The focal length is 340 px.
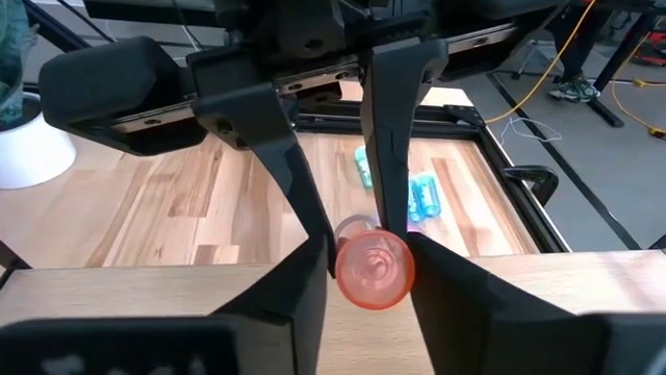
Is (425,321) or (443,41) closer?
(425,321)

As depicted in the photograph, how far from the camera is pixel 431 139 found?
558 mm

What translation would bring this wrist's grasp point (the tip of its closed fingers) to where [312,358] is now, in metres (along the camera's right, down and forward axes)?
(-0.017, 0.021, -0.032)

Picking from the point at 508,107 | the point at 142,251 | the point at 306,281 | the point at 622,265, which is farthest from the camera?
the point at 508,107

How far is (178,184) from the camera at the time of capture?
1.388ft

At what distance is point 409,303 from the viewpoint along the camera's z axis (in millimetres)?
186

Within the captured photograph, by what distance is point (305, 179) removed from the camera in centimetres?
13.6

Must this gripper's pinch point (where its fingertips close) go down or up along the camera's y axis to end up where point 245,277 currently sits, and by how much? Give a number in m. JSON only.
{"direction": "down", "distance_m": 0.032}

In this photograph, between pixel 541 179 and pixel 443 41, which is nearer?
pixel 443 41

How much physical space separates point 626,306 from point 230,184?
398mm

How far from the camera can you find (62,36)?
0.412m

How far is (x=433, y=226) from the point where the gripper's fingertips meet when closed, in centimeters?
33.0

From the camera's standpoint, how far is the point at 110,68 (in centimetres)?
10.9

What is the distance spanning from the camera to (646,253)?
0.233 m

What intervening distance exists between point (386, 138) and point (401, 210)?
30 mm

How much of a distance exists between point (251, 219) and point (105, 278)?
0.730 feet

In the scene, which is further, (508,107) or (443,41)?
(508,107)

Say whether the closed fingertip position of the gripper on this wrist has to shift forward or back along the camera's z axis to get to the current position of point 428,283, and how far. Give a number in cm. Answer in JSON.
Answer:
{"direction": "back", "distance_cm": 2.4}

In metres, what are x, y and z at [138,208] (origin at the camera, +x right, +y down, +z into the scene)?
(-0.235, 0.026, 0.390)

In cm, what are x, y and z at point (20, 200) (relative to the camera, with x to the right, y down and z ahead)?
(-36.5, 1.6, 37.9)

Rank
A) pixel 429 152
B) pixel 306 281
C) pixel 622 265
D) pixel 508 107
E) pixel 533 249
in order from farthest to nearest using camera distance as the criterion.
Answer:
1. pixel 508 107
2. pixel 429 152
3. pixel 533 249
4. pixel 622 265
5. pixel 306 281

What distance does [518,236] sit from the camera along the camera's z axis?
0.424 metres

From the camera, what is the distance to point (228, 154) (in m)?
0.474

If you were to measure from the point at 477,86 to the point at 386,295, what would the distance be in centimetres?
283.5

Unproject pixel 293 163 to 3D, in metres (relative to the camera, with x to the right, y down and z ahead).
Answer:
(-0.019, -0.009, 0.136)

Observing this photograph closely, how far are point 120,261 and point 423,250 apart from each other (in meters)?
0.356

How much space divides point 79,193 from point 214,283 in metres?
0.327
